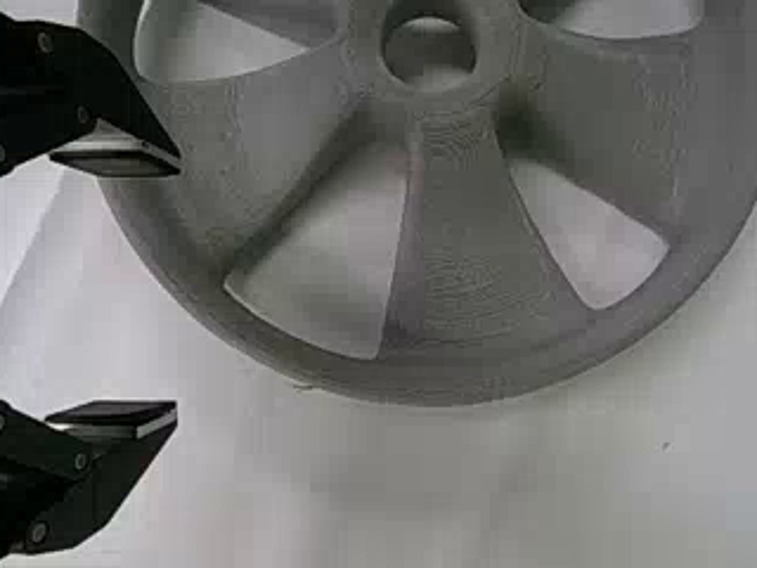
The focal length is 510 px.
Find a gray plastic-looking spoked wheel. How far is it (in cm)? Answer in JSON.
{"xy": [651, 112], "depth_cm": 22.9}
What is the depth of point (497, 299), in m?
0.22
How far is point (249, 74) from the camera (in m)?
0.22
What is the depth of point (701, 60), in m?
0.23
